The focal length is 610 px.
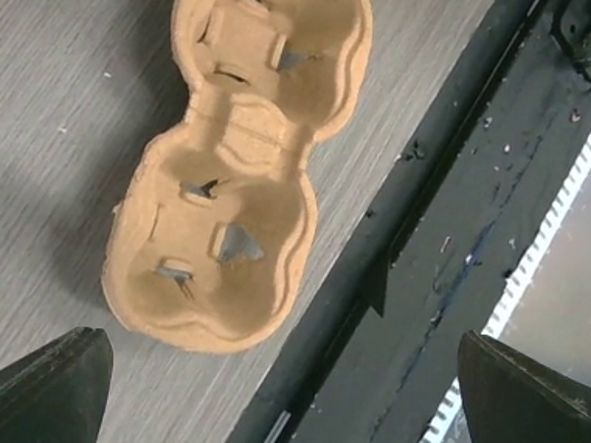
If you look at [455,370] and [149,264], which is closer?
[149,264]

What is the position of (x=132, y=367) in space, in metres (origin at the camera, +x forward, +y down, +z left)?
(0.321, 0.079, 0.087)

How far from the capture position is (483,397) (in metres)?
0.128

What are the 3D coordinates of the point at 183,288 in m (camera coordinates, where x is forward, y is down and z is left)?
(0.312, 0.035, 0.057)

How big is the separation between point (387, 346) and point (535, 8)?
0.275 m

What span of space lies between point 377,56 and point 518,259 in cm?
19.8

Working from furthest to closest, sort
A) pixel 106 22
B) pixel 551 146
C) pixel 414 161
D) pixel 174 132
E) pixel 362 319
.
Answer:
pixel 551 146 > pixel 414 161 > pixel 362 319 > pixel 106 22 > pixel 174 132

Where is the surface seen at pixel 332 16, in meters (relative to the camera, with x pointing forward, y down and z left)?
(0.329, -0.108, -0.020)

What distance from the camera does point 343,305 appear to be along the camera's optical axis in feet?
1.336

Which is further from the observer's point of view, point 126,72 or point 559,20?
point 559,20

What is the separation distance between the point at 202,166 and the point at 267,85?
0.068 meters

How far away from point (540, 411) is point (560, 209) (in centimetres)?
42.9

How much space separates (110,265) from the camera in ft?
0.859

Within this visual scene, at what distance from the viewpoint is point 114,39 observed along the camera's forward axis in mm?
301

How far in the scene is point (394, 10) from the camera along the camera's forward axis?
0.387 metres

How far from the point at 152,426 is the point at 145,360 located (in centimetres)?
4.0

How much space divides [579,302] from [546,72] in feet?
0.653

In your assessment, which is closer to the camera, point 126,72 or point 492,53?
point 126,72

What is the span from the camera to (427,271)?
42.4cm

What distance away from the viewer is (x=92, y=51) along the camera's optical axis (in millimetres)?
296

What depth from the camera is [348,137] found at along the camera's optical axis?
37.8 centimetres

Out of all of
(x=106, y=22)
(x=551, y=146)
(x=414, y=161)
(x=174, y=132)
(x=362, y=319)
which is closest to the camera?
(x=174, y=132)

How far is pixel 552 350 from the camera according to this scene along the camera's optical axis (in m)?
0.509
